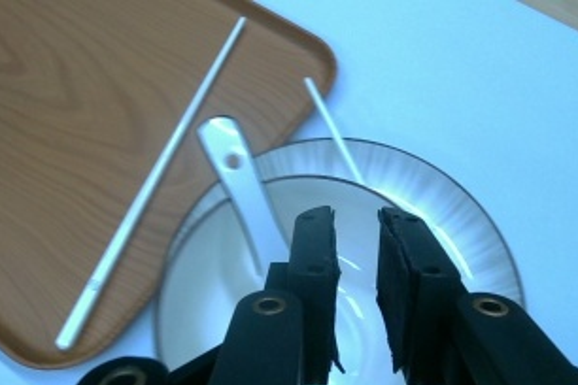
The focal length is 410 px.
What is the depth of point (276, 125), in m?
0.269
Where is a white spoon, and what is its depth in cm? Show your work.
Location: (235, 174)
Opposite edges: (232, 199), (261, 187)
Apparent size = √((261 - 232)² + (199 - 187)²) = 31 px
True size ≈ 1.3 cm
Depth = focal length · true size / apparent size = 410 · 1.3 / 31 = 17.2 cm
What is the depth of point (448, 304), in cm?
7.6
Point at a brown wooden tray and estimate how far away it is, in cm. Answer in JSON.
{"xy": [17, 142], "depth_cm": 25.2}
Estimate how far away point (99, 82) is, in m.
0.273
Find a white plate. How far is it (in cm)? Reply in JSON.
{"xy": [476, 234], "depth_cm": 22.7}
